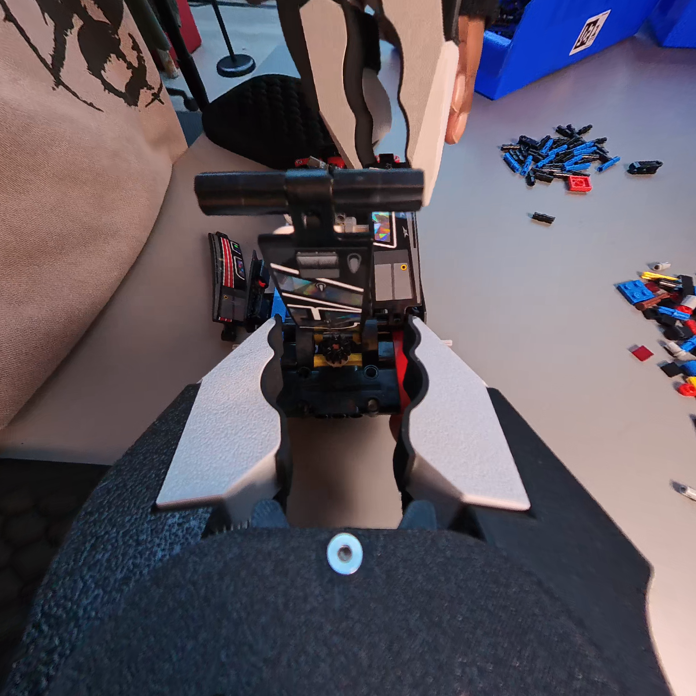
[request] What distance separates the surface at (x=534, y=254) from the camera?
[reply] 0.232 metres
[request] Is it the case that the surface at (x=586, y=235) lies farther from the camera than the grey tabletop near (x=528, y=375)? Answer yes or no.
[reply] yes
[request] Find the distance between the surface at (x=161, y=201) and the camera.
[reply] 0.266 metres
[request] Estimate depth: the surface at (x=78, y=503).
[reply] 0.145 metres
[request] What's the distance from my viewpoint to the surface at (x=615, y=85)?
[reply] 0.338 metres
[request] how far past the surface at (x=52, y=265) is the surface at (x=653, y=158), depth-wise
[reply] 0.089 metres
